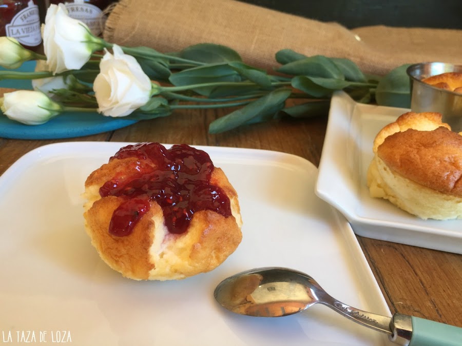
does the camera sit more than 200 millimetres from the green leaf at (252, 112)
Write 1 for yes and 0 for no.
1
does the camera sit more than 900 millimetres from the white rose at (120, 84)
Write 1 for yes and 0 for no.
0
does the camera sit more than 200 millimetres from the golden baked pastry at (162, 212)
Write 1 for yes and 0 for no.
1
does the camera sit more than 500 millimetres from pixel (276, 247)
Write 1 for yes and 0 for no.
0
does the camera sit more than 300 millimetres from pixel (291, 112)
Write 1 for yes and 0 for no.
1
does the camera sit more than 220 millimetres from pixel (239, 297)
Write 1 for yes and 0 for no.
1
